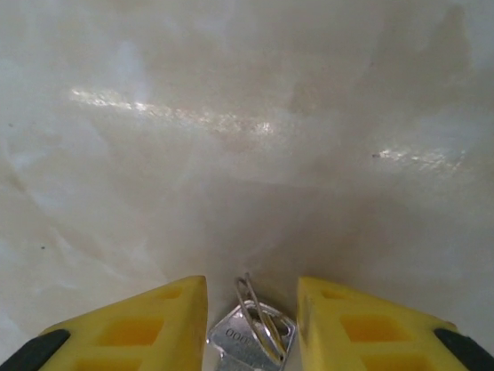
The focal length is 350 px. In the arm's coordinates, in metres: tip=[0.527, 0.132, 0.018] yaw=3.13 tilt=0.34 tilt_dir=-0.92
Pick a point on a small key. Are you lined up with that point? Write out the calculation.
Small key: pixel (243, 353)
Spot straight below the gripper: (255, 285)
Error right in the picture ~ -0.005 m
Error up in the picture ~ -0.023 m
Picture right, in the arm's axes = (cos(yaw), sin(yaw)) = (cos(3.13), sin(3.13)) = (-1.000, 0.012)
Picture up, in the arm's axes = (-sin(yaw), cos(yaw)) = (-0.012, -1.000)
Move = error right * picture right + error up * picture up = -0.005 * (-1.000, 0.012) + (-0.023) * (-0.012, -1.000) = (0.005, 0.023) m
Goal = tip + move = (0.527, 0.132) + (0.005, 0.023) = (0.532, 0.155) m
Distance to move = sqrt(0.005**2 + 0.023**2) = 0.024 m
Lined up (within 0.02 m)? 0.024 >= 0.02, so no
